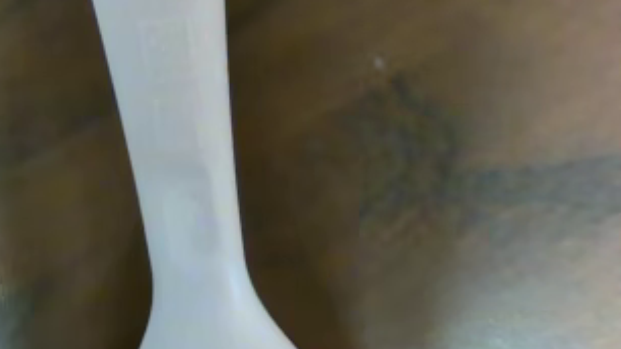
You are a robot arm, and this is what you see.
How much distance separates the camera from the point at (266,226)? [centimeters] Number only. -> 9.0
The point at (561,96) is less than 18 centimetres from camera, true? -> Yes
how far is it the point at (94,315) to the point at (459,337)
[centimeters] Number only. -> 5.2
